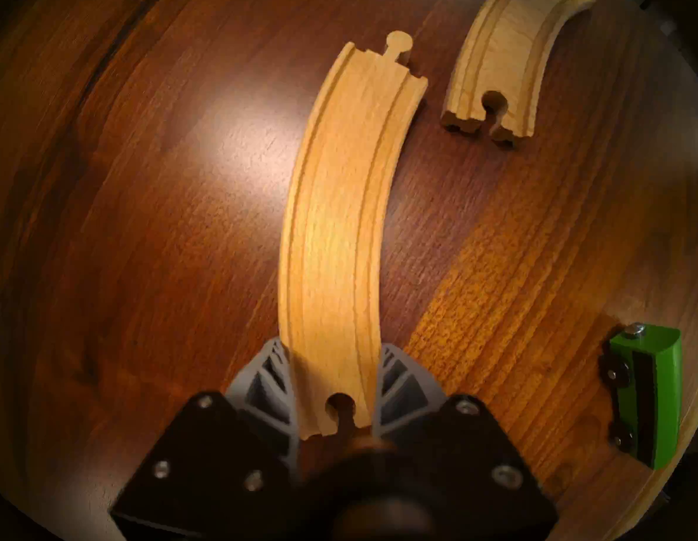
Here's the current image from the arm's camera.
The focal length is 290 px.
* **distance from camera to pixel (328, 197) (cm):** 11.4
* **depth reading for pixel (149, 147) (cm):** 12.3
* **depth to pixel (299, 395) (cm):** 11.6
